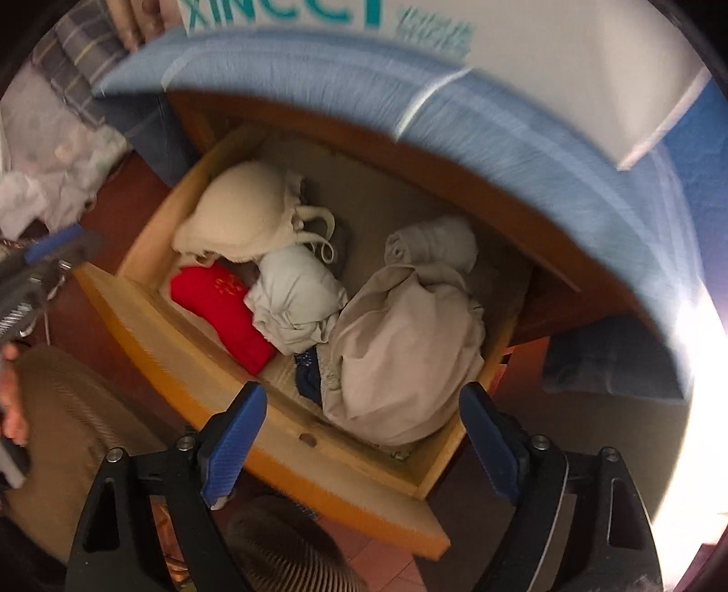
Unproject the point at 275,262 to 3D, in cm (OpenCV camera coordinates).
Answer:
(-7.1, -3.7, 21.8)

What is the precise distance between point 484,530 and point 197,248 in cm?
41.3

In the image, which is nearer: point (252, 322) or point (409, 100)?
point (409, 100)

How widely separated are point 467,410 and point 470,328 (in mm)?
110

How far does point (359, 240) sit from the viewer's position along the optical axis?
0.295 metres

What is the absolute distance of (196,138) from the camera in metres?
0.235

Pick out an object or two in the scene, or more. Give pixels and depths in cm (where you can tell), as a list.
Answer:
- white XINCCI shoe box (546, 68)
- wooden drawer (150, 319): 19.3 cm

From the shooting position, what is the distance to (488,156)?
2.43 inches

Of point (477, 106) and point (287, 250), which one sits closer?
point (477, 106)

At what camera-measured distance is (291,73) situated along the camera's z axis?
0.068 metres

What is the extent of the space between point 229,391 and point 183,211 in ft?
0.693

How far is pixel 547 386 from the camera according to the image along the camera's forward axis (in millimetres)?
212

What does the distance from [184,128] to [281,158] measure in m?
0.139

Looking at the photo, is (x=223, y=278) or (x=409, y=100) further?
(x=223, y=278)

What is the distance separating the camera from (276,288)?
216 millimetres

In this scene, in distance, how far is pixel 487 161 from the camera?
62 mm

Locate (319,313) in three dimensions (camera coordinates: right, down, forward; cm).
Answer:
(-3.5, 0.4, 21.8)

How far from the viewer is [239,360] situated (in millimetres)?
227
